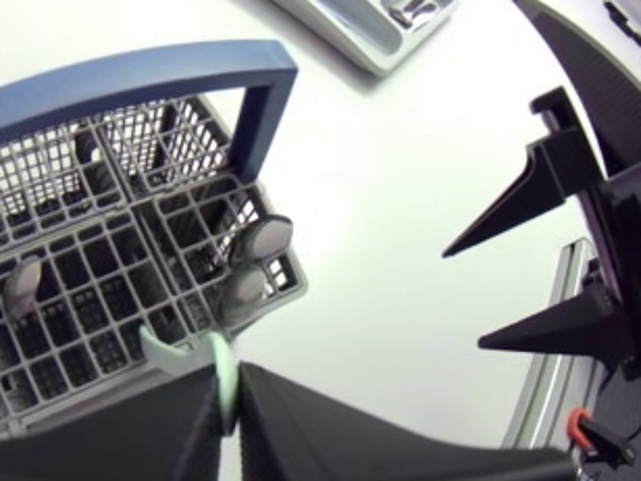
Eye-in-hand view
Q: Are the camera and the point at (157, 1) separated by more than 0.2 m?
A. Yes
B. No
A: A.
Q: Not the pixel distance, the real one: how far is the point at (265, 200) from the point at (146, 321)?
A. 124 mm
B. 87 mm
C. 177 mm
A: B.
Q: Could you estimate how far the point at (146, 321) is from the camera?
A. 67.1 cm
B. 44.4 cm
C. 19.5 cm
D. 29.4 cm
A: C.
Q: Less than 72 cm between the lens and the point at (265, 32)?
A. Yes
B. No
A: A.
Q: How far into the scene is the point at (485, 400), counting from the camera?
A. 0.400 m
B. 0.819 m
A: A.
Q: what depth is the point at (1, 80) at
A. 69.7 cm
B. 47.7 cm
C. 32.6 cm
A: C.
